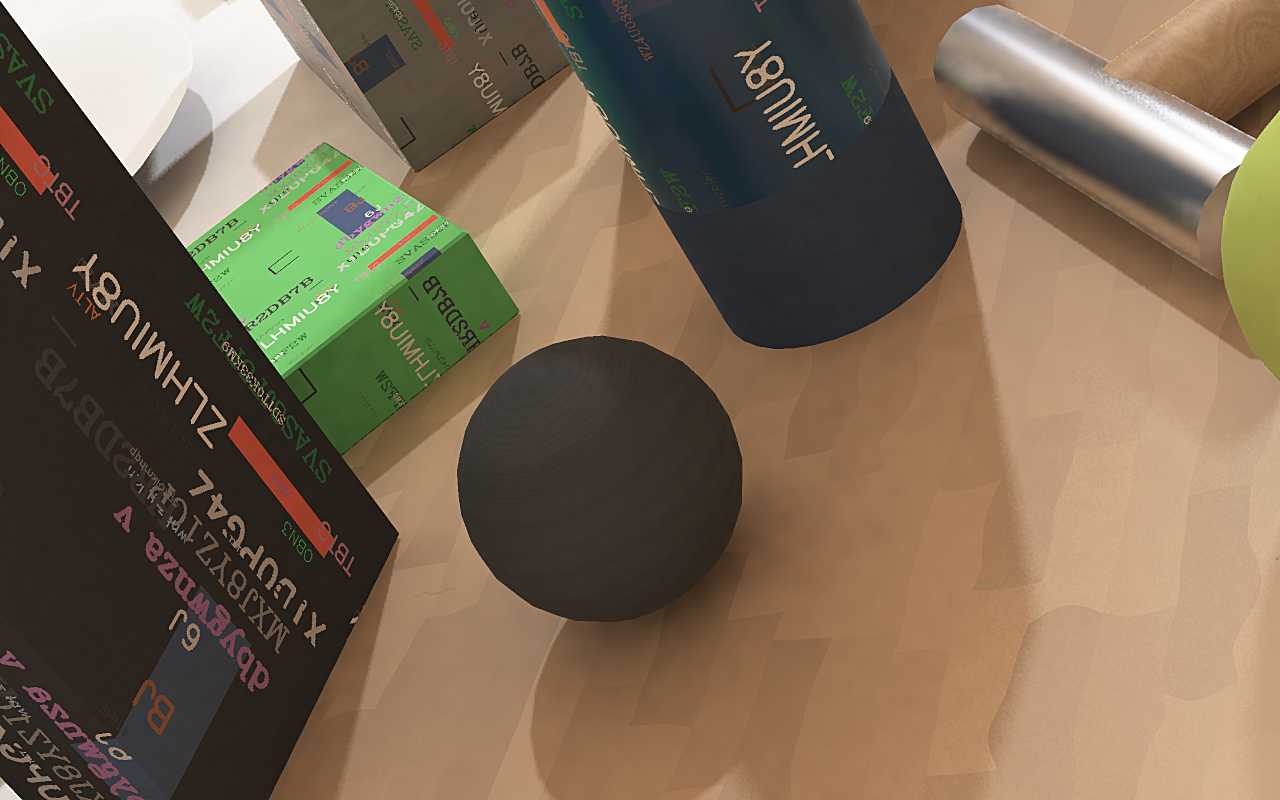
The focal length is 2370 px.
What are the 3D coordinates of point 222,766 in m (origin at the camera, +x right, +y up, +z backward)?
(-0.085, -0.075, -0.482)

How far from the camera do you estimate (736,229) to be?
505mm

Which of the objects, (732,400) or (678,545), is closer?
(678,545)

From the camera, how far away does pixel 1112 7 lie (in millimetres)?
567

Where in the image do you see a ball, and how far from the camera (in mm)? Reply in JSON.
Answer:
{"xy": [600, 479], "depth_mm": 442}

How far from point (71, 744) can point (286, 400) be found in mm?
92

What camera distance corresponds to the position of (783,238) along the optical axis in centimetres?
50.4

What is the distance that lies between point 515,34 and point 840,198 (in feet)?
0.664

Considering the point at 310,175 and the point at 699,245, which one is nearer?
the point at 699,245

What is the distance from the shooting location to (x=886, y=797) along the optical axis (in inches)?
16.10

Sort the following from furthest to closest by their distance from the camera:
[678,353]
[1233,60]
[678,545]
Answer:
[678,353] > [1233,60] > [678,545]

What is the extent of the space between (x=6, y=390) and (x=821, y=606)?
0.160 meters

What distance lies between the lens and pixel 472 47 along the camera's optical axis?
2.208ft

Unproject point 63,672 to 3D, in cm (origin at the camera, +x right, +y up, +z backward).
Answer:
(-10.9, -5.2, -44.9)

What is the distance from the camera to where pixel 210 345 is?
1.637 ft

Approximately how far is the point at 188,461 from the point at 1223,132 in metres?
0.219

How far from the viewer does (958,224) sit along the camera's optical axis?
527mm

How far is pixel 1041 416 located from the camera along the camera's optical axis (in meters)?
0.466
